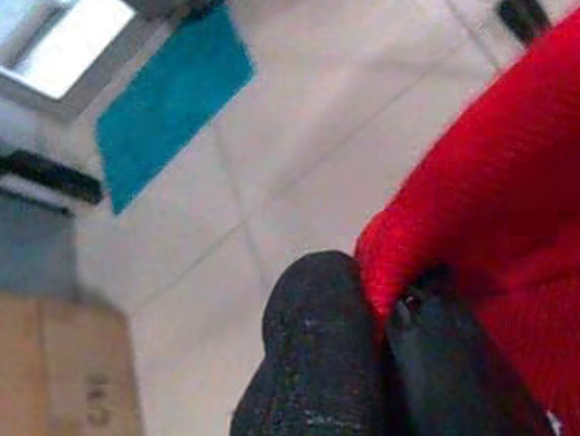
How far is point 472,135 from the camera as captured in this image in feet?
0.252

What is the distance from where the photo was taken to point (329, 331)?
0.068 metres

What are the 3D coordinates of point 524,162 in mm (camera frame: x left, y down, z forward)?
(-28, -7, 75)

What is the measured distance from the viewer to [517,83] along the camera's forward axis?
0.251 ft

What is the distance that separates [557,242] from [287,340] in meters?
0.051

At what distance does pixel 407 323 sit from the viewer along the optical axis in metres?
0.072

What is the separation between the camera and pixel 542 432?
0.062 meters

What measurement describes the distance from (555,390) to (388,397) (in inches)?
1.33

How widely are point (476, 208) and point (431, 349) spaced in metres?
0.020

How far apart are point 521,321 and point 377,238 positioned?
3.3cm

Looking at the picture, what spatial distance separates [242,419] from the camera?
6.4cm

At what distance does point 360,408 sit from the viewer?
0.059m

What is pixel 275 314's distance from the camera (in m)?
0.076

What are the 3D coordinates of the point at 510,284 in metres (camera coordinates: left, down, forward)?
(-0.035, 0.011, 0.098)

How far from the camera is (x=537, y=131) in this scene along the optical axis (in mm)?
74

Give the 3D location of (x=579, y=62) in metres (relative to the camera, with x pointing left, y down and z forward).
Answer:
(-0.034, -0.018, 0.073)
